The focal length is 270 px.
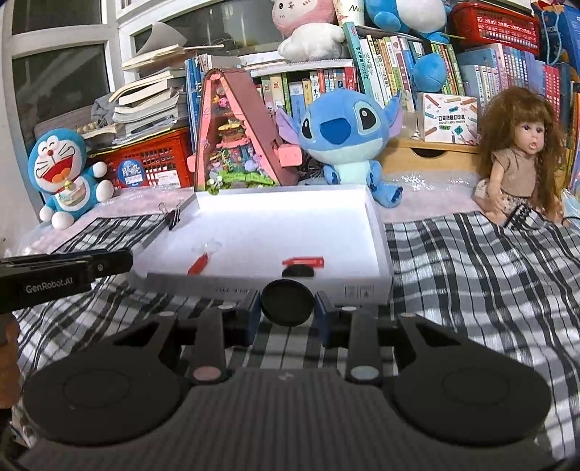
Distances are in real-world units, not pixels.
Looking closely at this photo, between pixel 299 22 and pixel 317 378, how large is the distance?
636 millimetres

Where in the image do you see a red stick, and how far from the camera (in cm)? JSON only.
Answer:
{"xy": [198, 265], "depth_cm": 30.9}

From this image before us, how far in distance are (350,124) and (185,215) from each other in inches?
11.56

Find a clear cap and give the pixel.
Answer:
(207, 246)

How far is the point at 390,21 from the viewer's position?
1.214 feet

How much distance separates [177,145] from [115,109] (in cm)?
20.9

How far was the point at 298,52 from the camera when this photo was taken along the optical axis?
459mm

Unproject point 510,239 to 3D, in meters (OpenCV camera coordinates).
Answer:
(0.309, 0.011, 0.279)

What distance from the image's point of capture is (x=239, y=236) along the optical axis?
368 mm

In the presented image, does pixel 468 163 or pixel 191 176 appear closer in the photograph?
pixel 468 163

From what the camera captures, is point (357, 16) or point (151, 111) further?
point (151, 111)

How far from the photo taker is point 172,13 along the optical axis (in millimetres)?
565

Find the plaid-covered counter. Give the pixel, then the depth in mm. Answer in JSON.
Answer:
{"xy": [471, 275], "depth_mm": 242}

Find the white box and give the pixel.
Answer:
(377, 250)

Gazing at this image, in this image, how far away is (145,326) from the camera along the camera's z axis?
0.075m

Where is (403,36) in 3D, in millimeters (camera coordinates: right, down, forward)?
(233, -391, 401)

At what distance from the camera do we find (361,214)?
38.4cm

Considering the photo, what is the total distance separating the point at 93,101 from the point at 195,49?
43.3 cm

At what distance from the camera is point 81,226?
48.2cm

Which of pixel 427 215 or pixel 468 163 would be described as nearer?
pixel 427 215

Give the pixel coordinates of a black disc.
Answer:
(298, 271)

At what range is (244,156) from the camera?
448 millimetres
